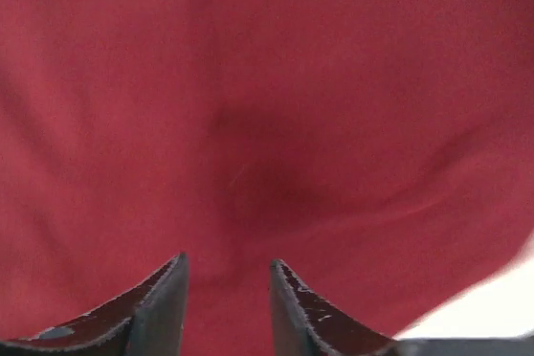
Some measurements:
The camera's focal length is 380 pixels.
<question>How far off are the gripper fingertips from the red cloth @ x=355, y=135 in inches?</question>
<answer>Looks like 5.0 inches.</answer>
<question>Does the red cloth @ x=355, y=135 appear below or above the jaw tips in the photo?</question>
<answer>In the photo, the red cloth @ x=355, y=135 is above the jaw tips.</answer>
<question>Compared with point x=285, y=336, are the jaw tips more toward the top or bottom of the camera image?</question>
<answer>The jaw tips are nearer the top of the camera image than point x=285, y=336.</answer>
